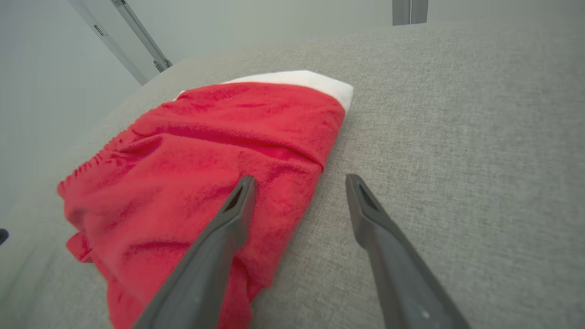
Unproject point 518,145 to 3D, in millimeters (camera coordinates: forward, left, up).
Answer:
(110, -115, 9)

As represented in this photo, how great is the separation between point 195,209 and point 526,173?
153mm

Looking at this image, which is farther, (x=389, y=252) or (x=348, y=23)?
(x=348, y=23)

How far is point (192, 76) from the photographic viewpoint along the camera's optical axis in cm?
33.6

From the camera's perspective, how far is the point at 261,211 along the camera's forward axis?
10.4 cm

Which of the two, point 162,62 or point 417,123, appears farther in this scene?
point 162,62

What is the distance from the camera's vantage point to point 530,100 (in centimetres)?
12.5

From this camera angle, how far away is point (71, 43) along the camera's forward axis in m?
0.615

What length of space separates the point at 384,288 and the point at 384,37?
0.247 metres

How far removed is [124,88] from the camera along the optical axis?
0.761 meters

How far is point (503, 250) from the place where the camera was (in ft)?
0.284

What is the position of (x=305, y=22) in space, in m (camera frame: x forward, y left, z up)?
(0.609, -0.036, 0.386)

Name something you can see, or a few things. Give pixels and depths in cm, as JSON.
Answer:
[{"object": "garment", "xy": [196, 151], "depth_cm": 11.9}]

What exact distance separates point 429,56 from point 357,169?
0.129 metres

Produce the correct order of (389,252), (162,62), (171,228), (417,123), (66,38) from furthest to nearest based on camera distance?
(162,62) > (66,38) > (417,123) > (171,228) > (389,252)

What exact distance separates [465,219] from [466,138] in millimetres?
49

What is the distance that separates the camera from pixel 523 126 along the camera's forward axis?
11.6 cm

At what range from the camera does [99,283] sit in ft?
0.485
